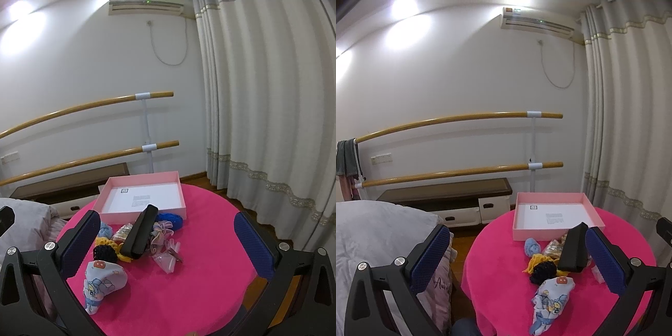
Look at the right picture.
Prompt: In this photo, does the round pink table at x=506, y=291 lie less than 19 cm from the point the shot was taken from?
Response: no

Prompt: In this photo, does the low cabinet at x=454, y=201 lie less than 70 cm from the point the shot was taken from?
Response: no

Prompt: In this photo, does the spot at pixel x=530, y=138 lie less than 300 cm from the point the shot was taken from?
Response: yes

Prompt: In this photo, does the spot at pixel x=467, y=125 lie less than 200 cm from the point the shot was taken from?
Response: yes

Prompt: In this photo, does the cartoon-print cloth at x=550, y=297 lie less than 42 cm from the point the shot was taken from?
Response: yes

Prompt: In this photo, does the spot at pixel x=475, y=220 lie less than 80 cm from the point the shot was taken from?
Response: no

